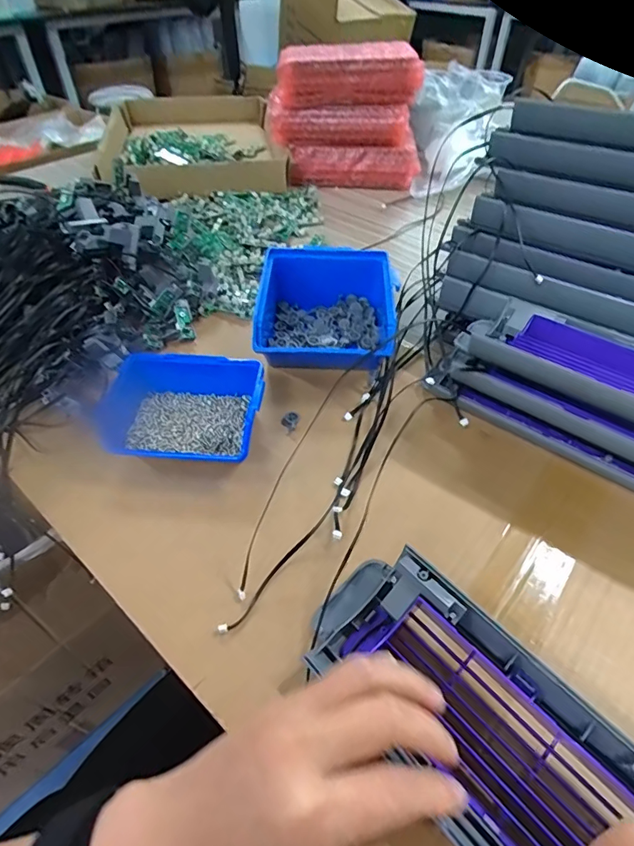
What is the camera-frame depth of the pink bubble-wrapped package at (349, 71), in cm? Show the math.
Edge pixels: (276, 78), (423, 72)
Real span across the view ≈ 20.8 cm
Span in the image = √((423 - 276)² + (78 - 72)²) = 147 px
Focal length ≈ 470 px
Distance from the camera = focal length × real span / span in the image = 470 × 20.8 / 147 = 66.5 cm
